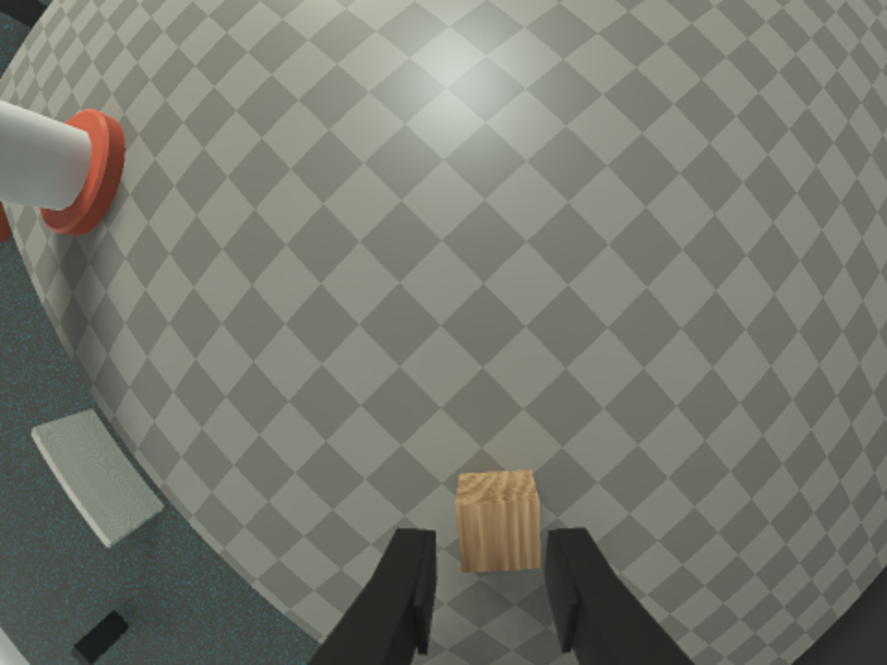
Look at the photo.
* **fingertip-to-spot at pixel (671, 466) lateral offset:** right by 10 cm
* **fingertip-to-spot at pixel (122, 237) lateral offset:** left by 23 cm
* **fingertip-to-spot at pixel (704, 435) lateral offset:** right by 12 cm
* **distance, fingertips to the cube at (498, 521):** 9 cm
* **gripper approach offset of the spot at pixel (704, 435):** 11 cm
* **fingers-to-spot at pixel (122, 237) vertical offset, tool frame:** up by 11 cm
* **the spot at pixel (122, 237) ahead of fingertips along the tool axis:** 12 cm
